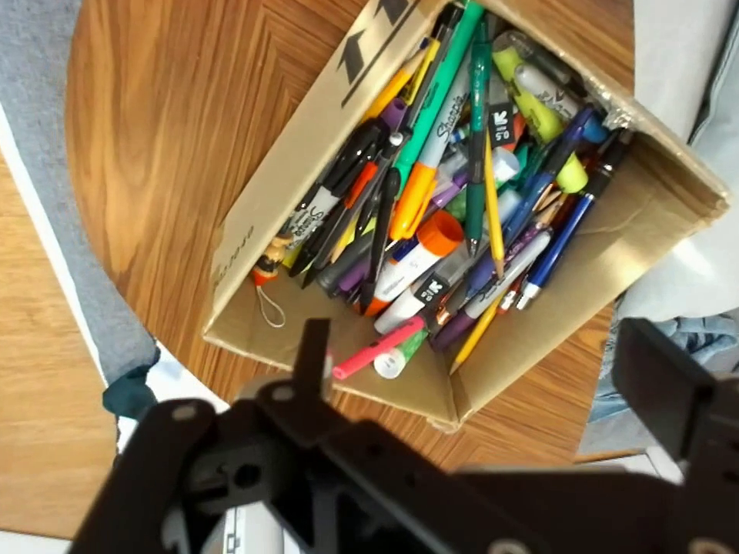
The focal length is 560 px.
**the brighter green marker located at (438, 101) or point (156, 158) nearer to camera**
the brighter green marker located at (438, 101)

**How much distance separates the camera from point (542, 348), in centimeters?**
38.8 cm

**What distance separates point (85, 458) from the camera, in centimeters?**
211.1 cm

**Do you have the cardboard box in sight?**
yes

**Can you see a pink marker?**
yes

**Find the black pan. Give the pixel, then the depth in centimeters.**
This image doesn't seem to have a black pan in it.

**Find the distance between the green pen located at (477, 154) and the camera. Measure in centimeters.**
34.2 cm

